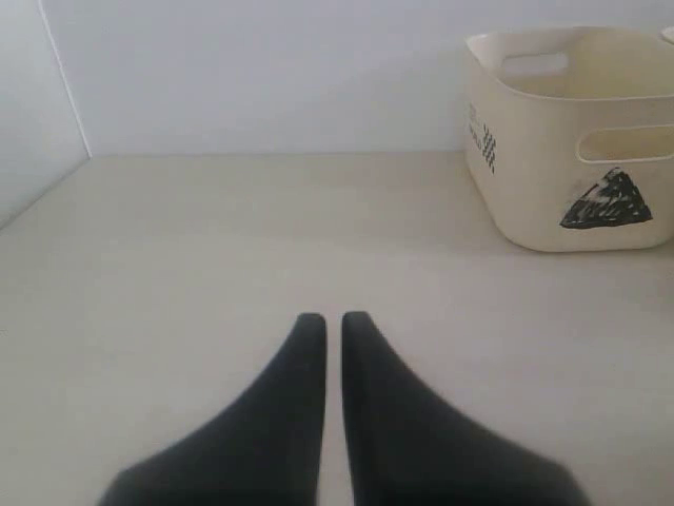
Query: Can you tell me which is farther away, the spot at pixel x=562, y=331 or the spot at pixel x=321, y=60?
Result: the spot at pixel x=321, y=60
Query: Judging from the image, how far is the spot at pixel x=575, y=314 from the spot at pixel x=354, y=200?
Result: 25.3 centimeters
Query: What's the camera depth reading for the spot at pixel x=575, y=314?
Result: 38.6 centimeters
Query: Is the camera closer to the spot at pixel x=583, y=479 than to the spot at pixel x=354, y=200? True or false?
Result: true
